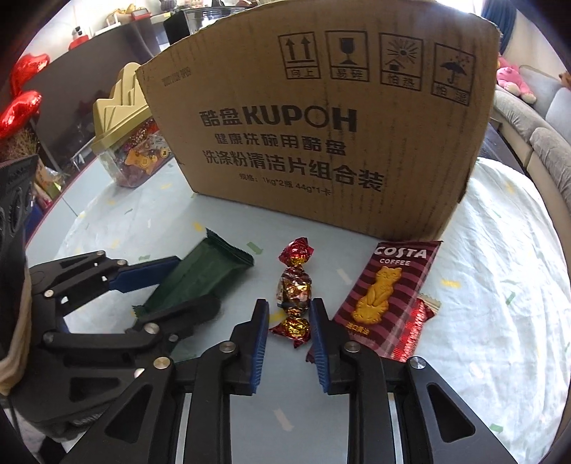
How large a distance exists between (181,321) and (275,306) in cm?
5.7

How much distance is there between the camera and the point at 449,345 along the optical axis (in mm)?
95

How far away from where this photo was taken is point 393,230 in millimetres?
132

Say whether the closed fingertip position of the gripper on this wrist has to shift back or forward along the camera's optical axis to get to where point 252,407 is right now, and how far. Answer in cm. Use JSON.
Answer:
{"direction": "back", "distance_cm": 3.3}

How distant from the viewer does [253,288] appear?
142 millimetres

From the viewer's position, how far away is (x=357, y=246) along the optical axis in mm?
148

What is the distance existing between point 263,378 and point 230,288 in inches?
2.52

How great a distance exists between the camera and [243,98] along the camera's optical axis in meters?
0.098

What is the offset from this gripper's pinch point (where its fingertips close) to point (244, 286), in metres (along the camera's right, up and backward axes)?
(-0.031, 0.009, -0.015)

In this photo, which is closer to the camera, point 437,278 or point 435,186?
point 435,186

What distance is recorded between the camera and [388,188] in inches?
4.24

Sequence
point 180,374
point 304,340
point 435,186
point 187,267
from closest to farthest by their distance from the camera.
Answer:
point 180,374 → point 435,186 → point 304,340 → point 187,267

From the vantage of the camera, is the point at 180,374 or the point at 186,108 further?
the point at 186,108

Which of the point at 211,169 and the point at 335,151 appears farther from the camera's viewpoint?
the point at 211,169

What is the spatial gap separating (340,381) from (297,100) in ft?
0.391

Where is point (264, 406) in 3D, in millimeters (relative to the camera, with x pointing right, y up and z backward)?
(-13, -87, -96)

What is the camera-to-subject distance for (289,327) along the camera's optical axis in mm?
115

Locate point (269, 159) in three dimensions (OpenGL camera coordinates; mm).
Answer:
(-12, 55, -131)

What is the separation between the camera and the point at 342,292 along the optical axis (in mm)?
131

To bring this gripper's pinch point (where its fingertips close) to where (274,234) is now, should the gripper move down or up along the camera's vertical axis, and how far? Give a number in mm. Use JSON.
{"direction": "up", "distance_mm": 45}

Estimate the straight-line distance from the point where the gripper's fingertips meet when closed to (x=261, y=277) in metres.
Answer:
0.030

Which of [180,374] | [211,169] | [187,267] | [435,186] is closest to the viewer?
[180,374]

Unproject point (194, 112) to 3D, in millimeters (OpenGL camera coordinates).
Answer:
(-64, 90, -120)

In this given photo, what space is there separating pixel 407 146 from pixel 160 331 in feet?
0.471

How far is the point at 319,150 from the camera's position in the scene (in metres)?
0.109

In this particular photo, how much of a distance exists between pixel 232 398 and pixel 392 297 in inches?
4.08

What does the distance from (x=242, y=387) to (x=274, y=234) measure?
4.63 inches
